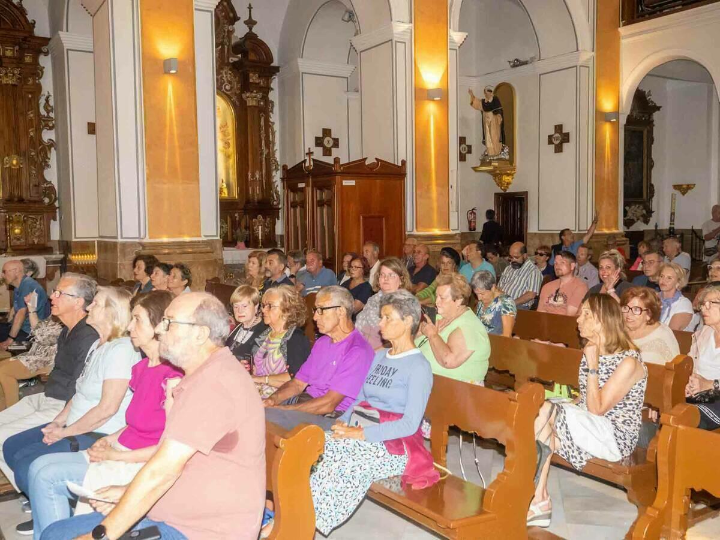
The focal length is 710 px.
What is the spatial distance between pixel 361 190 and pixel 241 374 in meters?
7.46

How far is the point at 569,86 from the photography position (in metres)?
12.5

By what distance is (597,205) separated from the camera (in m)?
12.6

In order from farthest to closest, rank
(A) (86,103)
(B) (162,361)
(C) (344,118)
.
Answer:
(C) (344,118) > (A) (86,103) > (B) (162,361)

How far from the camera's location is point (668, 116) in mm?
16844

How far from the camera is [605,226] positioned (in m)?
12.7

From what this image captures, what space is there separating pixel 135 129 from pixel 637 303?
6.01 m

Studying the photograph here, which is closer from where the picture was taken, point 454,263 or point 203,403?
point 203,403

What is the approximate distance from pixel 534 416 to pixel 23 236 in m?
10.4

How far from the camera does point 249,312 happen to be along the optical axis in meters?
4.64

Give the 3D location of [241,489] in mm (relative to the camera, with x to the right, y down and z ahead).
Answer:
(-387, 717, 2320)

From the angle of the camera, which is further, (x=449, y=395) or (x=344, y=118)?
(x=344, y=118)

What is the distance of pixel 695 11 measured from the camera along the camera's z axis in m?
11.4

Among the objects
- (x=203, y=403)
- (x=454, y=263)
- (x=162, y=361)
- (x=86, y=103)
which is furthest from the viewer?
(x=86, y=103)

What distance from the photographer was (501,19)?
14312 millimetres

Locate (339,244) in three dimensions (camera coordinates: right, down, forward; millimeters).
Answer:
(-272, -341, 9617)

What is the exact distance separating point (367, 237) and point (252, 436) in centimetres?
757

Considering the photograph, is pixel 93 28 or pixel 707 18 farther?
pixel 707 18

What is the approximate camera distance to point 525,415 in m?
2.93

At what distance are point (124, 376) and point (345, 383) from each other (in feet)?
3.60

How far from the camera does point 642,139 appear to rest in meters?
16.5

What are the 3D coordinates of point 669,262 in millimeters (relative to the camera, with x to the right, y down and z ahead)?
(2299, -54, 5285)

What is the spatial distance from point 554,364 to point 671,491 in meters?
1.28
